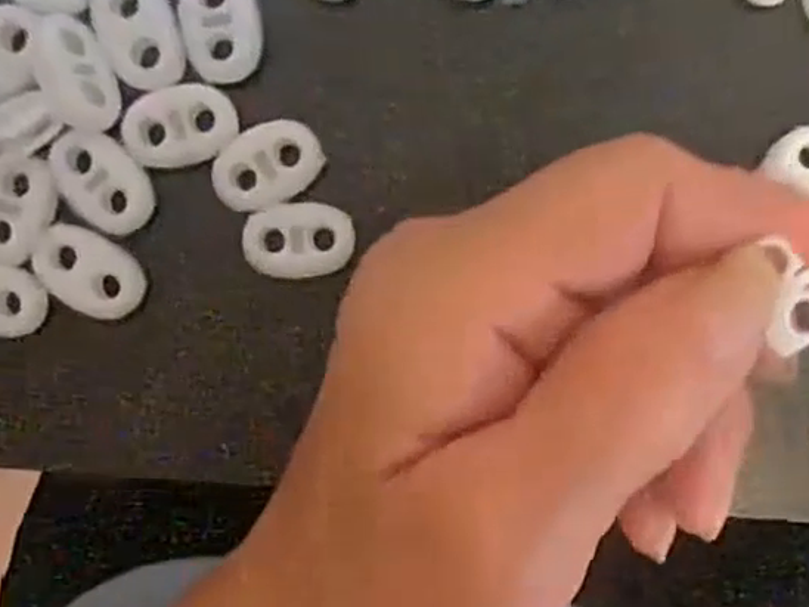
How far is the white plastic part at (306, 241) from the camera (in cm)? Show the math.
Endpoints: (241, 239), (356, 239)
Real size: about 2.4 cm
Size in the image = 356 - 241 = 115 px
Focal length: about 910 px
Distance = focal length * real size / size in the image = 910 * 2.4 / 115 = 19.0 cm
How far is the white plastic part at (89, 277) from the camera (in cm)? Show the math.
Endpoints: (38, 243), (142, 302)
Real size: about 2.5 cm
Size in the image = sqrt((142 - 38)^2 + (302 - 243)^2) = 120 px
Distance = focal length * real size / size in the image = 910 * 2.5 / 120 = 19.0 cm
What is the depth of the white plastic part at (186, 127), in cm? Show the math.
Endpoints: (119, 127), (239, 126)
Real size: about 2.4 cm
Size in the image = sqrt((239 - 119)^2 + (127 - 126)^2) = 120 px
Distance = focal length * real size / size in the image = 910 * 2.4 / 120 = 18.2 cm
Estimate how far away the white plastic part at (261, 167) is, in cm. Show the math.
Endpoints: (212, 185), (320, 144)
Real size: about 2.4 cm
Size in the image = sqrt((320 - 212)^2 + (185 - 144)^2) = 116 px
Distance = focal length * real size / size in the image = 910 * 2.4 / 116 = 18.8 cm
